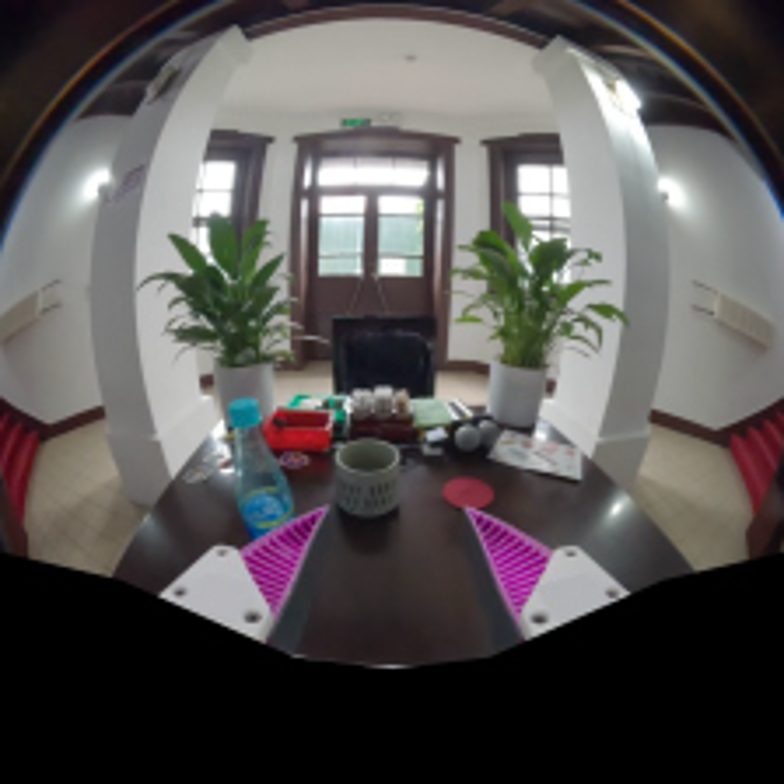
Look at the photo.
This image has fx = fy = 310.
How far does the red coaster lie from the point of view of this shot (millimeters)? 492 millimeters
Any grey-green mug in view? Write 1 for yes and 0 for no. 1
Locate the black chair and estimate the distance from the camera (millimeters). column 383, row 355, 1150 millimeters
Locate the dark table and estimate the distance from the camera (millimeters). column 386, row 579, 336 millimeters
